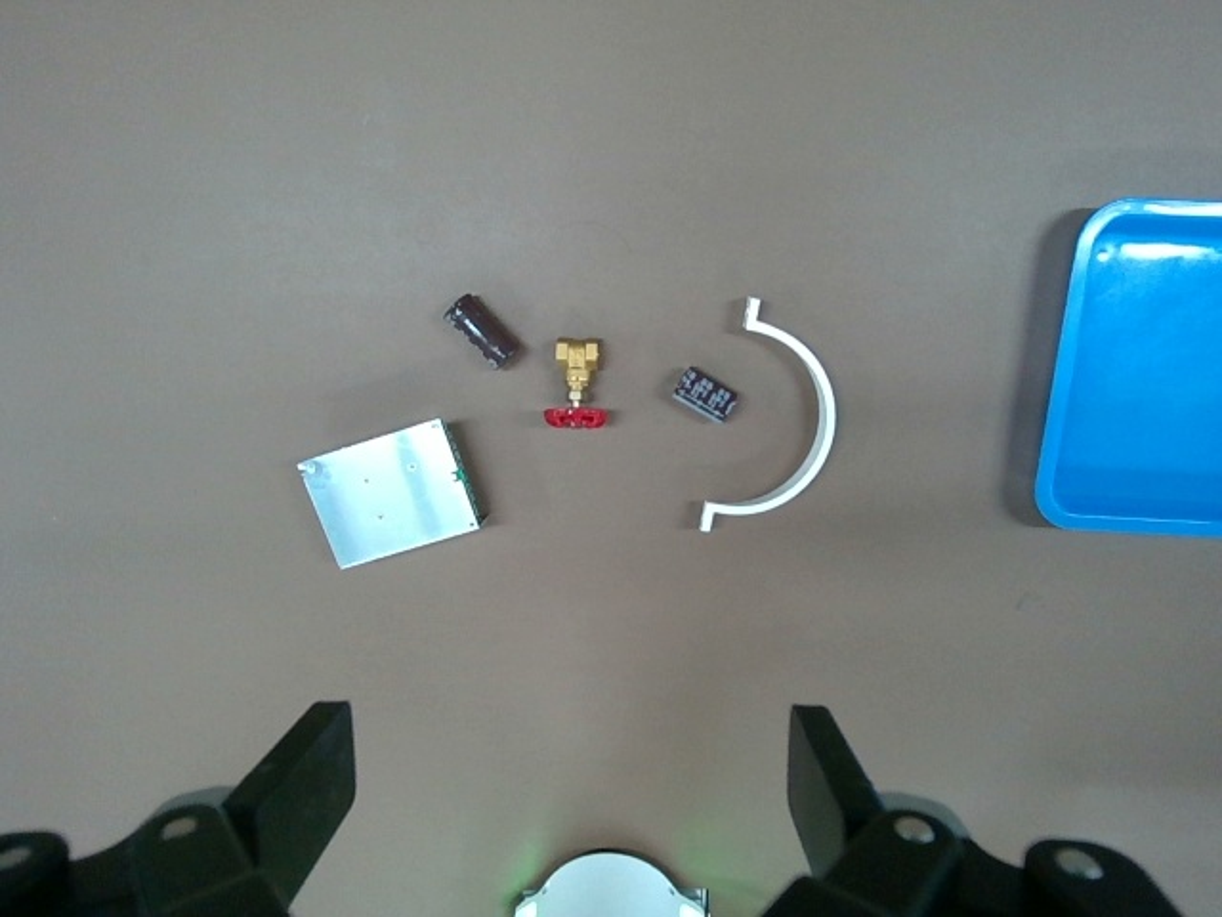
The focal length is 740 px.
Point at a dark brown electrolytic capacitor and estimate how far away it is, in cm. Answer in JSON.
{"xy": [468, 314], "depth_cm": 60.7}
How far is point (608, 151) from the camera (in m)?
0.593
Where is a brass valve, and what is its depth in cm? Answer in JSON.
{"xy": [575, 354], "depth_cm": 60.4}
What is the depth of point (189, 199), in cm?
61.0
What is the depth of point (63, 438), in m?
0.656
